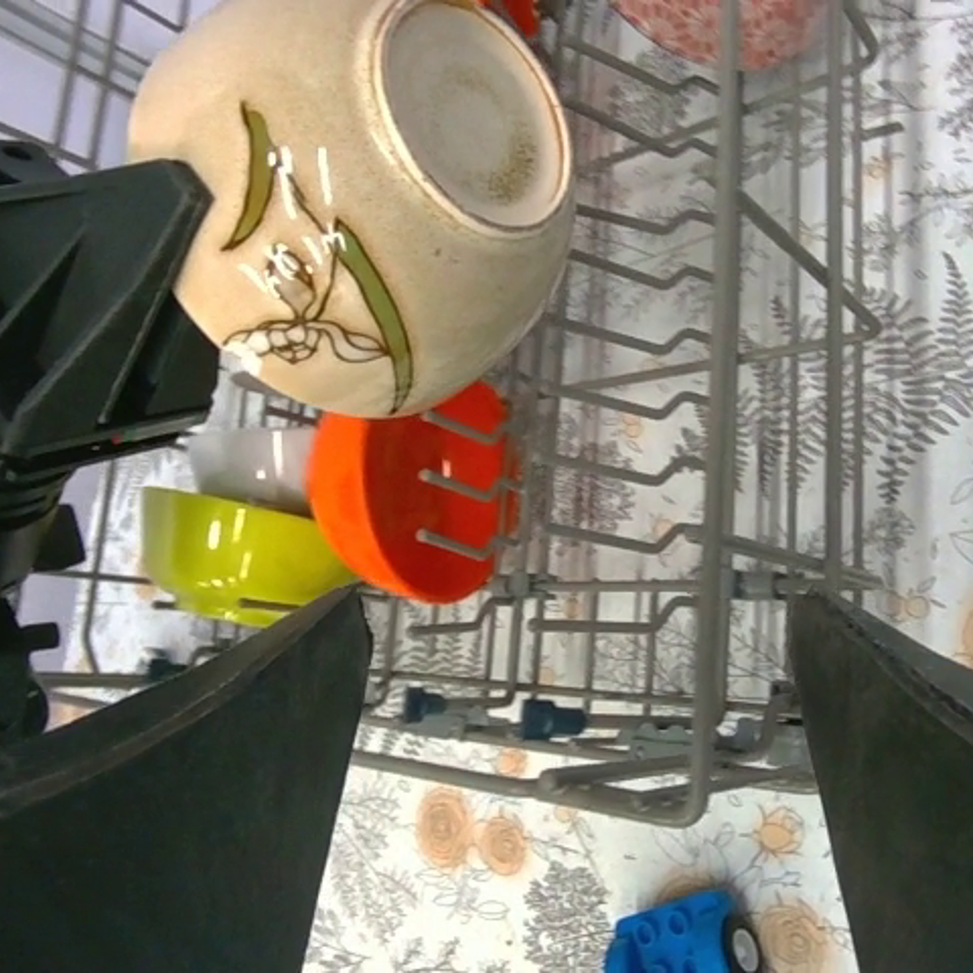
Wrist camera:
Operator: Hey, can you tell me if the yellow-green bowl seen at (x=242, y=562) is wider than 0.093 meters? Reply YES or NO.
Robot: NO.
Operator: Vertically in the image, from the speckled beige bowl seen at (x=361, y=122) to the yellow-green bowl seen at (x=242, y=562): up or down?
Robot: Down.
Operator: In comparison to the orange bowl seen at (x=380, y=505), how is the speckled beige bowl seen at (x=361, y=122) placed relative to the camera: closer or farther?
Robot: Closer.
Operator: Vertically in the image, from the orange bowl seen at (x=380, y=505) to the speckled beige bowl seen at (x=361, y=122): up or down?
Robot: Up.
